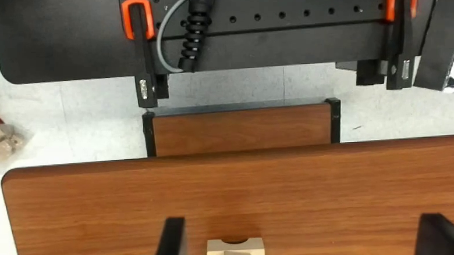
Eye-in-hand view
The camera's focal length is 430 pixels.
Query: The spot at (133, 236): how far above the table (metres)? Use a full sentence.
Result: The spot at (133, 236) is 0.000 metres above the table.
